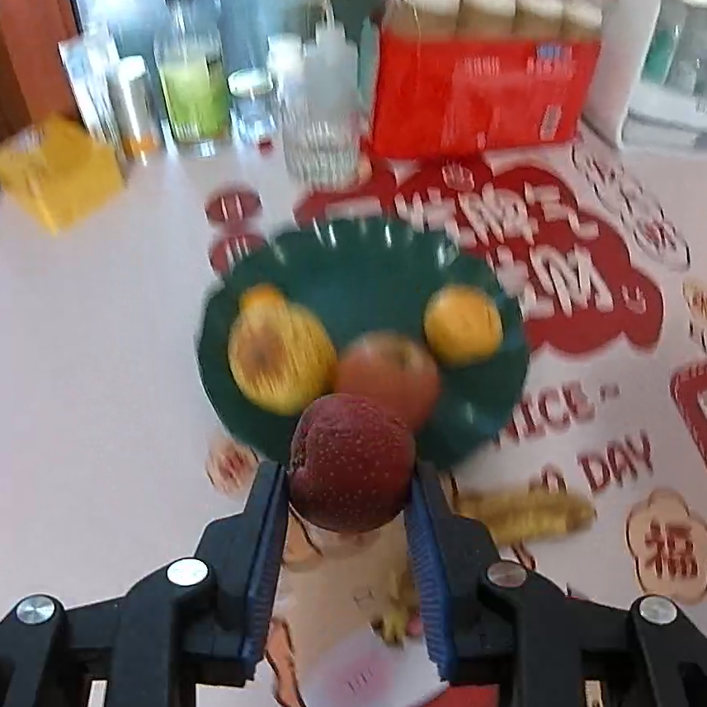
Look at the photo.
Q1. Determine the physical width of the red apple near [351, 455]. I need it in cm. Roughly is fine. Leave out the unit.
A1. 3

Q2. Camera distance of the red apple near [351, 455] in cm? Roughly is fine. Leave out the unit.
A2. 11

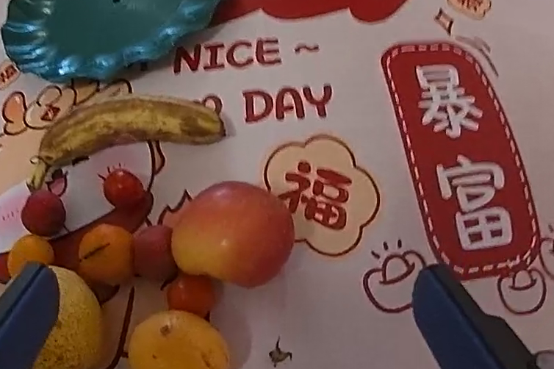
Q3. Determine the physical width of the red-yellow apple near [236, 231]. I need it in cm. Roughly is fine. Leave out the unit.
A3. 7

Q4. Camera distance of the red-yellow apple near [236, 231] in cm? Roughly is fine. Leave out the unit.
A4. 23

